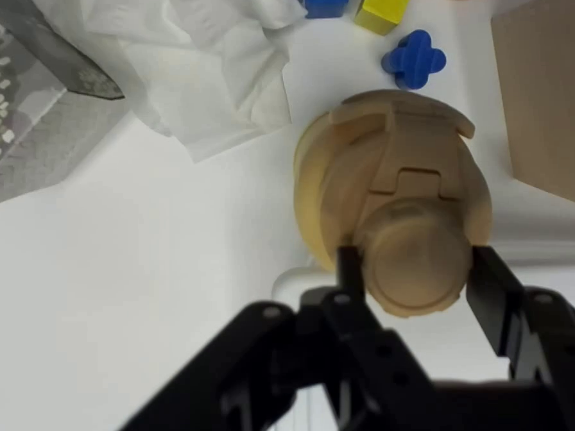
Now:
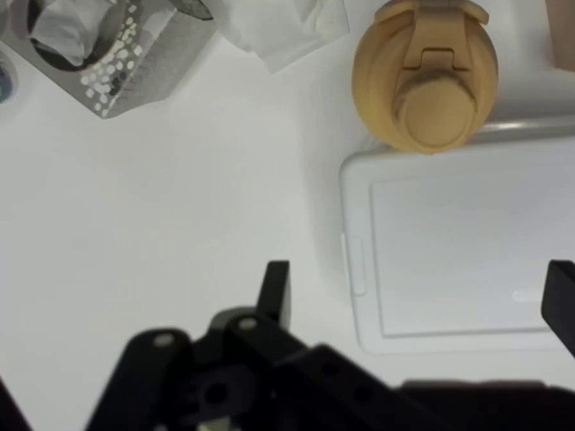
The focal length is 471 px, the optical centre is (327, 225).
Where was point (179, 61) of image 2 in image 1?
[76, 144]
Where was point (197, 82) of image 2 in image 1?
[102, 166]
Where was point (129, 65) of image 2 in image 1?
out of view
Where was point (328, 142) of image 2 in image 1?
[261, 244]
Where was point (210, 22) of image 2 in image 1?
[121, 101]
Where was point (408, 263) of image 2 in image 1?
hidden
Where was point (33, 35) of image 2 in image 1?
out of view
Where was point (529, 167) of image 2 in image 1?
hidden
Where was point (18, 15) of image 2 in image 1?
out of view
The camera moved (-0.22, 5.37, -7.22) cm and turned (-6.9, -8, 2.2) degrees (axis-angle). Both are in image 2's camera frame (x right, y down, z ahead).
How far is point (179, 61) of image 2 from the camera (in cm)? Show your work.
In image 1: (76, 144)
Lens distortion: small
Without the rotation = (76, 144) rotated by (6.9, 8, -2.2) degrees = (146, 99)
Shift in y = 99 - 61 = 38 px
Pixels from centre = 99 - 225 = -126 px
Depth = (focal length * move down - pixels from centre * move ahead) / shift = (471 * 5.37 - (-126) * (-7.22)) / 38 = (2529.27 - 909.72) / 38 = 1619.55 / 38 = 42.6 cm
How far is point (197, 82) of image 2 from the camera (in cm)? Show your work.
In image 1: (102, 166)
Lens distortion: small
Without the rotation = (102, 166) rotated by (6.9, 8, -2.2) degrees = (171, 119)
Shift in y = 119 - 82 = 37 px
Pixels from centre = 119 - 225 = -106 px
Depth = (focal length * move down - pixels from centre * move ahead) / shift = (471 * 5.37 - (-106) * (-7.22)) / 37 = (2529.27 - 765.32) / 37 = 1763.95 / 37 = 47.7 cm
